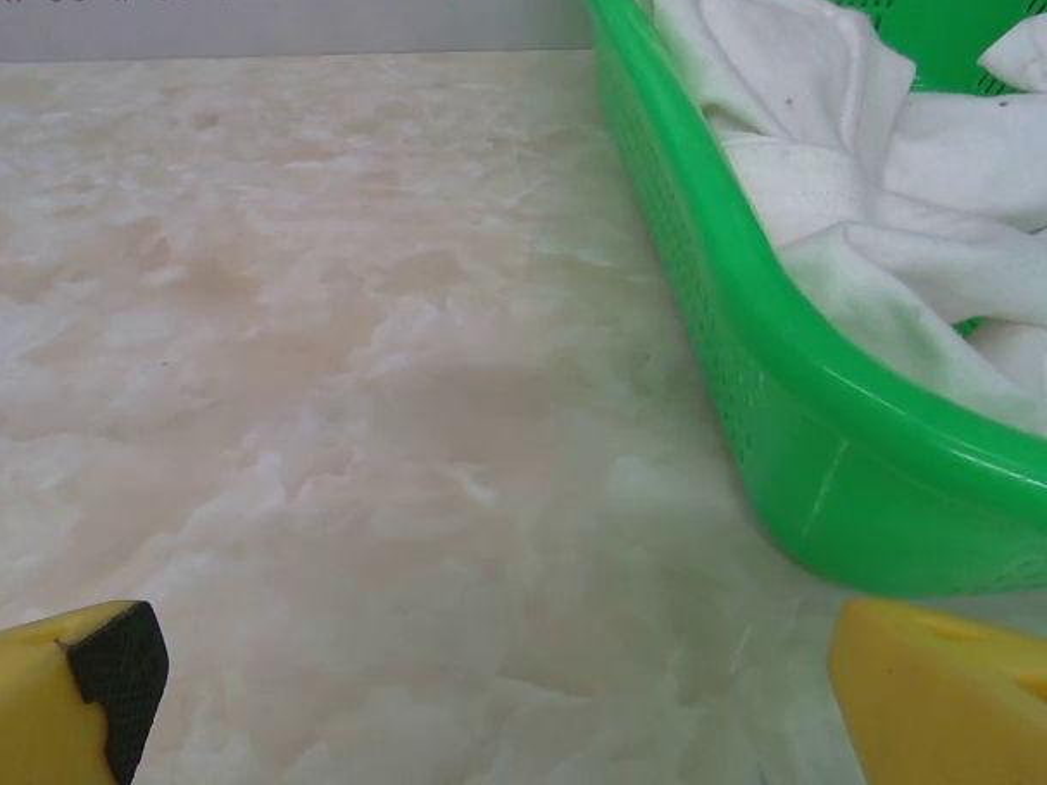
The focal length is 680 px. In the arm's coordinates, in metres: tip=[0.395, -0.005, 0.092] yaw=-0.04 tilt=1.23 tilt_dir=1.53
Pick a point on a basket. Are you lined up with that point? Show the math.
Basket: at (852, 504)
Where the gripper would land, going straight down: below the picture
Gap right in the picture ≈ 0.075 m
Gap up in the picture ≈ 0.041 m
Picture right, in the arm's axes = (cos(yaw), sin(yaw)) = (cos(-0.04), sin(-0.04)) = (0.999, -0.040)
Picture up, in the arm's axes = (-sin(yaw), cos(yaw)) = (0.040, 0.999)
Move = gap right · picture right + gap up · picture up = 0.075 · (0.999, -0.040) + 0.041 · (0.040, 0.999) = (0.077, 0.038) m
Goal = tip + move = (0.395, -0.005) + (0.077, 0.038) = (0.472, 0.033) m
Length of the move = √(0.077² + 0.038²) = 0.086 m
Lined up (within 0.02 m)? 0.086 ≥ 0.02, so no
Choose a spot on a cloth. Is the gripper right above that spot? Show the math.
Cloth: at (899, 199)
Where the gripper would land, going straight down: below the picture
Gap right in the picture ≈ 0.114 m
Gap up in the picture ≈ 0.129 m
Picture right, in the arm's axes = (cos(yaw), sin(yaw)) = (cos(-0.04), sin(-0.04)) = (0.999, -0.040)
Picture up, in the arm's axes = (-sin(yaw), cos(yaw)) = (0.040, 0.999)
Move = gap right · picture right + gap up · picture up = 0.114 · (0.999, -0.040) + 0.129 · (0.040, 0.999) = (0.119, 0.124) m
Goal = tip + move = (0.395, -0.005) + (0.119, 0.124) = (0.514, 0.119) m
Length of the move = √(0.119² + 0.124²) = 0.172 m
Lined up (within 0.02 m)? 0.172 ≥ 0.02, so no
